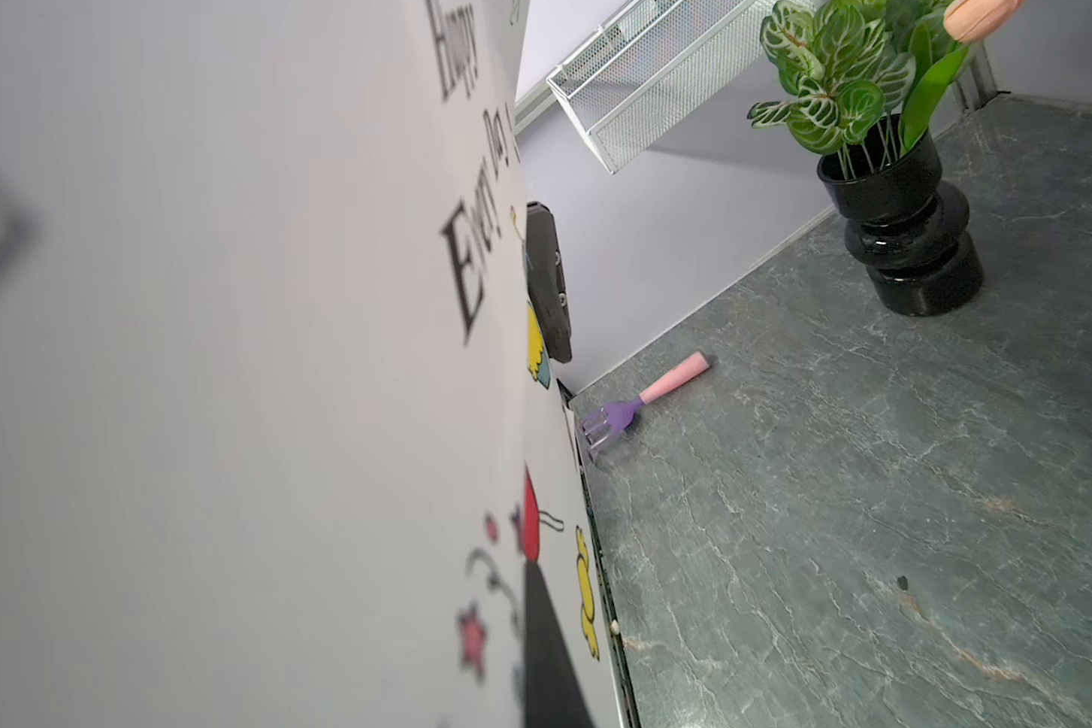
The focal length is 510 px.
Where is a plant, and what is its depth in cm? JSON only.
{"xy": [869, 59], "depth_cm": 40.7}
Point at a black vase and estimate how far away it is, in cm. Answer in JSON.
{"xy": [904, 213], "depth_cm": 47.7}
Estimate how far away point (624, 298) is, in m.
0.796
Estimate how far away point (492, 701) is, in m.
0.066
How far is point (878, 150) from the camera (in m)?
0.481
